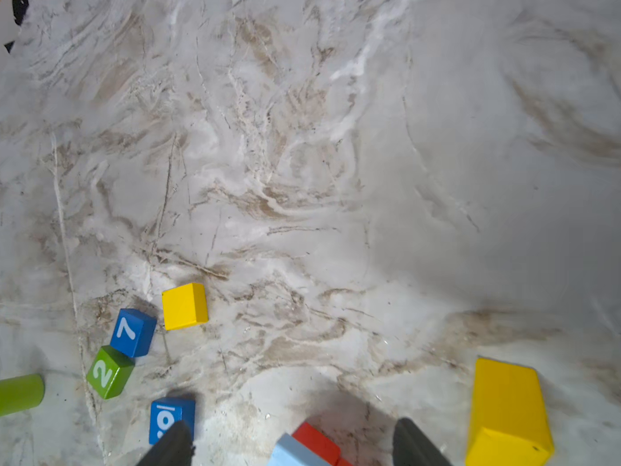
Input: In the photo, is the yellow cube at (510, 443) further right or further left than the blue numbered cube at (134, 325)?
Output: Right.
Input: is the yellow cube at (510, 443) left or right of the green cube at (110, 369) in this picture?
Output: Right.
Input: Hey, can you tell me if the green cube at (110, 369) is narrower than 0.06 meters?
Output: Yep.
Input: Is the width of the blue numbered cube at (134, 325) small enough for fingers that open to 0.02 meters?
Output: Nope.
Input: For the green cube at (110, 369) to reach the yellow cube at (510, 443), which depth direction relative to the camera is needed: farther or closer?
Output: Closer.
